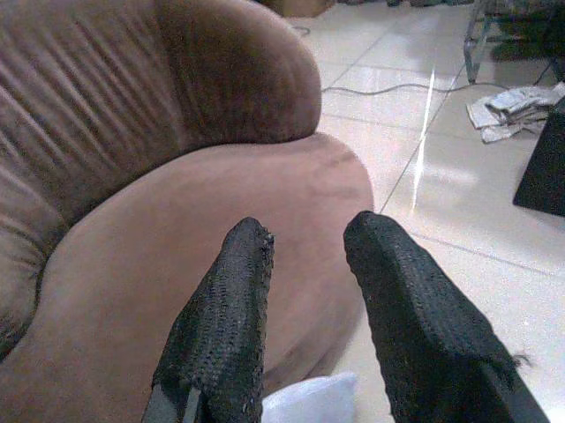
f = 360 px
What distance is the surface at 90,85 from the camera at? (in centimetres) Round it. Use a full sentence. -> Relative to the camera, the surface at 90,85 sits at a depth of 69 cm.
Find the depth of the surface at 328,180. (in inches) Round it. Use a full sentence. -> The distance from the camera to the surface at 328,180 is 27 in.
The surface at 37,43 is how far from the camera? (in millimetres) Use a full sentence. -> The surface at 37,43 lies at roughly 652 mm from the camera.
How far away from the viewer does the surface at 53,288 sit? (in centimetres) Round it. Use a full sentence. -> In camera coordinates, the surface at 53,288 has a depth of 60 cm.
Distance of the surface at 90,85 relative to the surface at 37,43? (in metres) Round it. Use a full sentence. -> The surface at 37,43 and the surface at 90,85 sit about 0.10 m from each other.
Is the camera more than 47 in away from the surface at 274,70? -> nope
